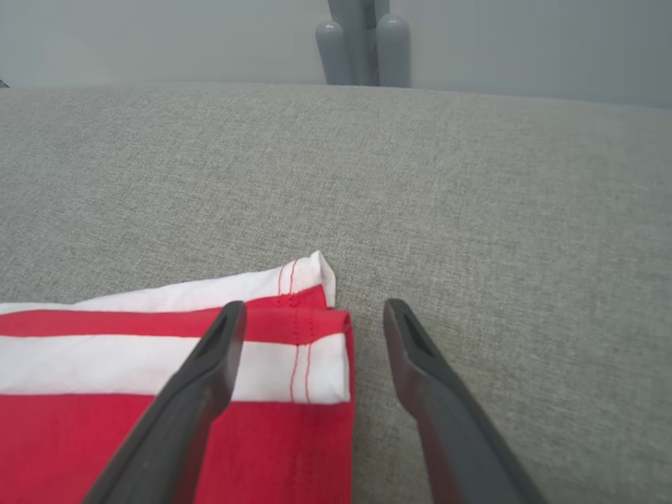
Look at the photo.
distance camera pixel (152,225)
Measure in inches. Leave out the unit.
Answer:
7.6
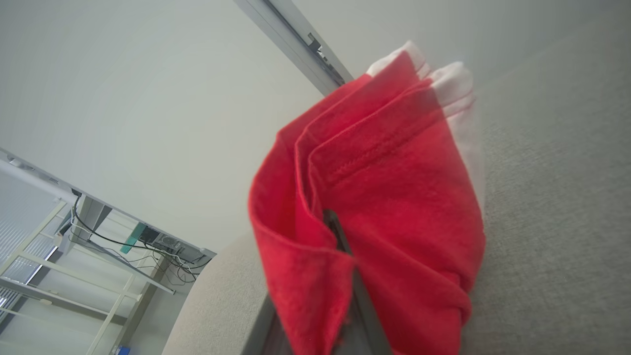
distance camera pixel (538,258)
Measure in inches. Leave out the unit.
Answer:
5.6
